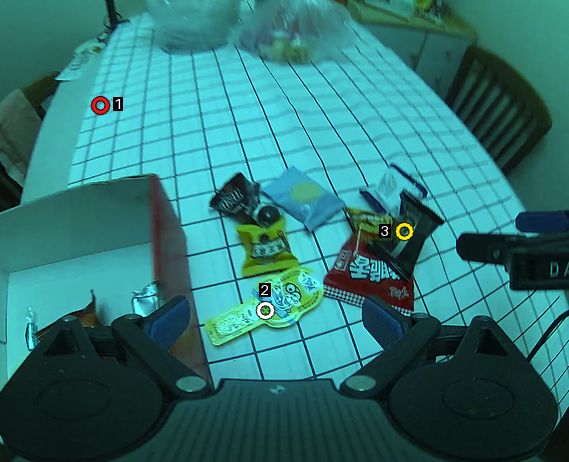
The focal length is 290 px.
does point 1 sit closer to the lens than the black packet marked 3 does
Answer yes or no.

No.

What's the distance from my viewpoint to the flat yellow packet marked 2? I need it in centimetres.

26.3 centimetres.

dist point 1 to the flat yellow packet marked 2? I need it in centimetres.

46.5 centimetres.

